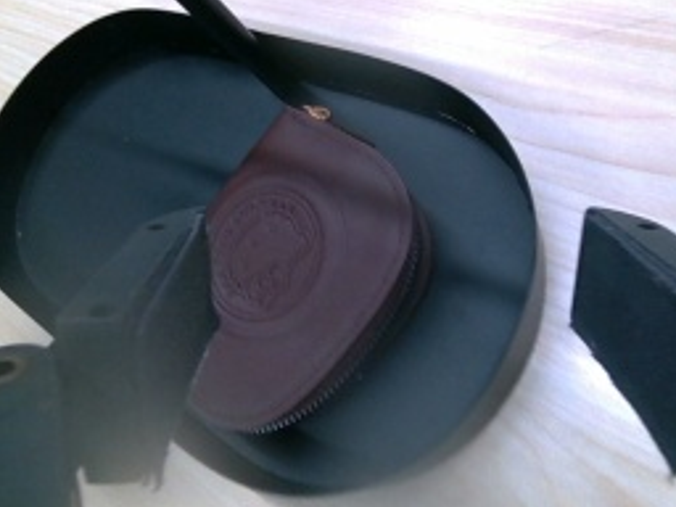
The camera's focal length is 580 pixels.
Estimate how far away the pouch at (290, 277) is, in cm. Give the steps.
Physical span ≈ 10.3 cm
Edge pixels: (193, 397), (387, 160)
Apparent span = sqrt((387 - 193)^2 + (397 - 160)^2) = 306 px
Distance from the camera = focal length * physical span / apparent span = 580 * 10.3 / 306 = 19.5 cm
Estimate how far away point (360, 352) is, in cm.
17.9
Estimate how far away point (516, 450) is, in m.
0.173
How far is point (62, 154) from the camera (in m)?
0.318
